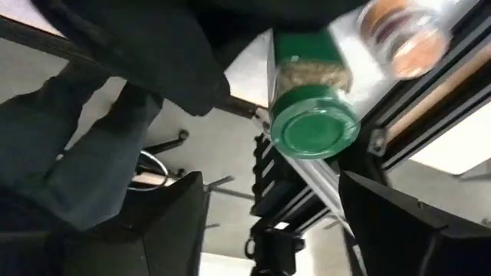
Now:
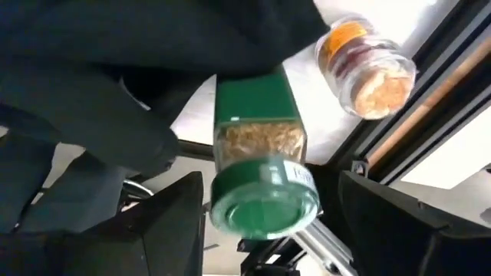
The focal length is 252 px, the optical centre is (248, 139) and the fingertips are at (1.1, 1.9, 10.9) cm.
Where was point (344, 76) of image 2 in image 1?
[384, 40]
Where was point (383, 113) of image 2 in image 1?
[414, 72]
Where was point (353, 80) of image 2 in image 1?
[392, 42]
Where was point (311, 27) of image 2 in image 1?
out of view
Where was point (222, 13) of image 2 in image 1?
out of view
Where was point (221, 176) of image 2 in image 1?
[283, 99]
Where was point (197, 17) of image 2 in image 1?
out of view
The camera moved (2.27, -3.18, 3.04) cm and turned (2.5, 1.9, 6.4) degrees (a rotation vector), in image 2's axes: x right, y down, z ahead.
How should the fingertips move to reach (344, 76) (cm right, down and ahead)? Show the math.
Match in image 1: (384, 40)
Lens distortion: small
With the camera's turn undone = (384, 40) rotated by (-2.5, -1.9, -6.4) degrees = (360, 40)
Shift in y = 40 - 76 = -36 px
Pixels from centre = 40 - 139 = -99 px
Depth = (focal length × move down - pixels from centre × move ahead) / shift = (252 × (-3.18) - (-99) × 3.04) / (-36) = (-801.36 - (-300.96)) / (-36) = -500.4 / (-36) = 13.9 cm
Right of the camera = (x - centre x) × depth / focal length = (344 - 248) × 13.9 / 252 = 5.3 cm
Down from the camera = (y - centre y) × depth / focal length = (76 - 139) × 13.9 / 252 = -3.5 cm
Offset = (right, down, depth) - fingertips = (5.3, -3.5, 13.9) - (1.1, 1.9, 10.9) = (4.2, -5.4, 3.0) cm
Is that point where the fingertips would close? no
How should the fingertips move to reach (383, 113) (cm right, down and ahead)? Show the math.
Match in image 1: (414, 72)
Lens distortion: small
With the camera's turn undone = (414, 72) rotated by (-2.5, -1.9, -6.4) degrees = (393, 68)
Shift in y = 68 - 113 = -45 px
Pixels from centre = 68 - 139 = -71 px
Depth = (focal length × move down - pixels from centre × move ahead) / shift = (252 × (-3.18) - (-71) × 3.04) / (-45) = (-801.36 - (-215.84)) / (-45) = -585.52 / (-45) = 13.0 cm
Right of the camera = (x - centre x) × depth / focal length = (383 - 248) × 13.0 / 252 = 7.0 cm
Down from the camera = (y - centre y) × depth / focal length = (113 - 139) × 13.0 / 252 = -1.3 cm
Offset = (right, down, depth) - fingertips = (7.0, -1.3, 13.0) - (1.1, 1.9, 10.9) = (5.9, -3.2, 2.1) cm
Is that point where the fingertips would close? no
